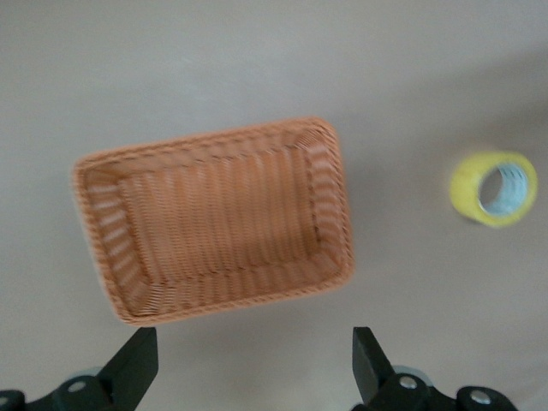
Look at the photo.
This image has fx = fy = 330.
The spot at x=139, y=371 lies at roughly 5.2 inches from the camera.
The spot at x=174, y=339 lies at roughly 21.4 inches from the camera.
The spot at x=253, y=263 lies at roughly 20.6 inches from the camera.
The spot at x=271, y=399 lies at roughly 22.9 inches from the camera.
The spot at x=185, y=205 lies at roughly 19.4 inches from the camera.
